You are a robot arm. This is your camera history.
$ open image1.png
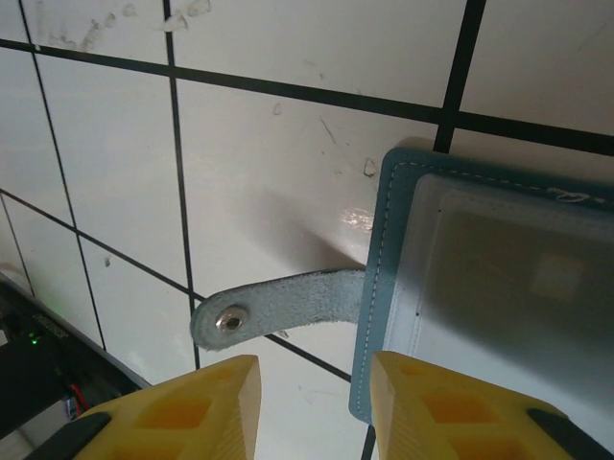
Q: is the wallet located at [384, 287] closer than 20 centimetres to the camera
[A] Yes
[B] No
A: A
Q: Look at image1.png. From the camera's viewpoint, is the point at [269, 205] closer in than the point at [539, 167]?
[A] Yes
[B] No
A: B
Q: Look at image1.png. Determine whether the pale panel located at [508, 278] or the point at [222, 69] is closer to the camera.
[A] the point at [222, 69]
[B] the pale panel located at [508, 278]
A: B
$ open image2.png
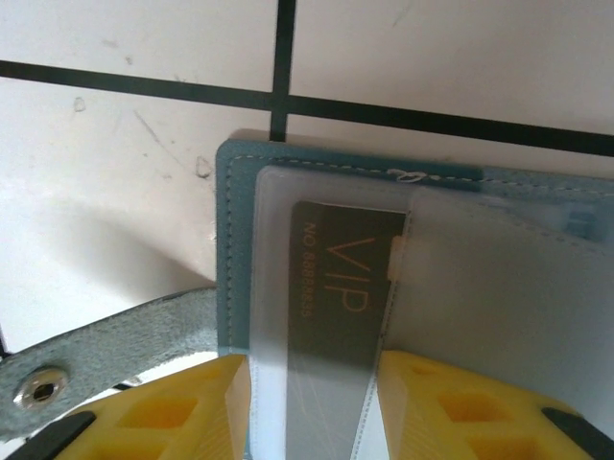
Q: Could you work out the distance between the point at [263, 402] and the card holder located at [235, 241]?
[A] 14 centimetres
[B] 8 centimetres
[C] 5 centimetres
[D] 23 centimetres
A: C
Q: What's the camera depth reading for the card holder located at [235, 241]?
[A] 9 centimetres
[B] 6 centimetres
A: A
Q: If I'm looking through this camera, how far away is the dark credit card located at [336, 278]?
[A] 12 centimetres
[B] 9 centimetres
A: B
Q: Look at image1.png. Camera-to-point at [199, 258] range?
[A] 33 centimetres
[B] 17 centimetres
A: B
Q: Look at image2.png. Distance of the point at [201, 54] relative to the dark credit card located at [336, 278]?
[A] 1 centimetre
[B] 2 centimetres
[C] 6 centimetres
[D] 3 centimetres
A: C
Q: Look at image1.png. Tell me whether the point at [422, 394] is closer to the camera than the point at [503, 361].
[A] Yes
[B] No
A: A
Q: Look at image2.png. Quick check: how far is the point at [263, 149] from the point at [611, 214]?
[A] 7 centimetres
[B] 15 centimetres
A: A
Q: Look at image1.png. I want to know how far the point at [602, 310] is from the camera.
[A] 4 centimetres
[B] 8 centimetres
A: B
